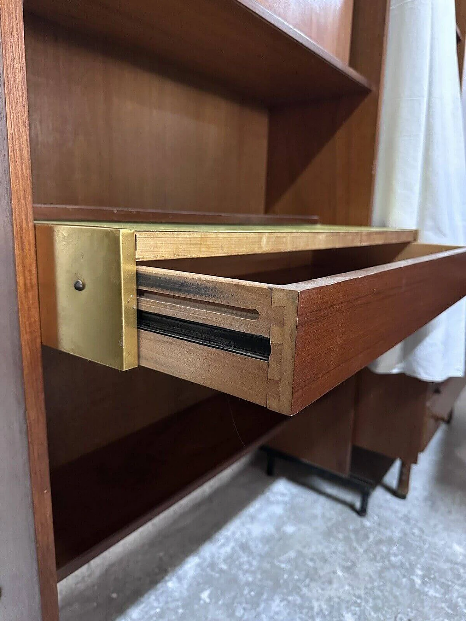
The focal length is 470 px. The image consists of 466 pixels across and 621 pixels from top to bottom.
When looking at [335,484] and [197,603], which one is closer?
[197,603]

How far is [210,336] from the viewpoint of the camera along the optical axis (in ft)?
1.52

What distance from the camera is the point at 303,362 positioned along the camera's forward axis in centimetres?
43

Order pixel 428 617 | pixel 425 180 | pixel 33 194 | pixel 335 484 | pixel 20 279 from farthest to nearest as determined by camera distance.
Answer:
1. pixel 335 484
2. pixel 425 180
3. pixel 428 617
4. pixel 33 194
5. pixel 20 279

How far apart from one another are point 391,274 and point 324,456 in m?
0.99

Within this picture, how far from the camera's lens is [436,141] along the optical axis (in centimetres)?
122

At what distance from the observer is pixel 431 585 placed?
1.12 m

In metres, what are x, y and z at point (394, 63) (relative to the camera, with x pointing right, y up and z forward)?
(0.42, 0.64, 1.21)

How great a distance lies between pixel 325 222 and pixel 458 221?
1.19ft

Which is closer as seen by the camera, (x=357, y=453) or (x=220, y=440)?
(x=220, y=440)

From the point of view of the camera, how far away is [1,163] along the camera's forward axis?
1.66 feet

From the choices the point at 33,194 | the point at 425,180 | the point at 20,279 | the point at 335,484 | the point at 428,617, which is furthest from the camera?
the point at 335,484

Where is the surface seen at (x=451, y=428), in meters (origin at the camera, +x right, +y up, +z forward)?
(0.93, -0.50, 1.98)

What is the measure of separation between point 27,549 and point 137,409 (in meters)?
0.53

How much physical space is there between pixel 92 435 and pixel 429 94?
3.85 ft

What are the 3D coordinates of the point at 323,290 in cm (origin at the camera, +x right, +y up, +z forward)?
(9, 2, 45)

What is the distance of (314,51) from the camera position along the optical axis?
945 mm

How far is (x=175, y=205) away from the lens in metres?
1.11

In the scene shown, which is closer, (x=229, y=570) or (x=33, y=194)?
(x=33, y=194)

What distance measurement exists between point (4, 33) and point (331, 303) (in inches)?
17.3

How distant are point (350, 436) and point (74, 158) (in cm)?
108

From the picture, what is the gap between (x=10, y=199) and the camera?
0.51 metres

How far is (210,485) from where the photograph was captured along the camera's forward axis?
1495mm
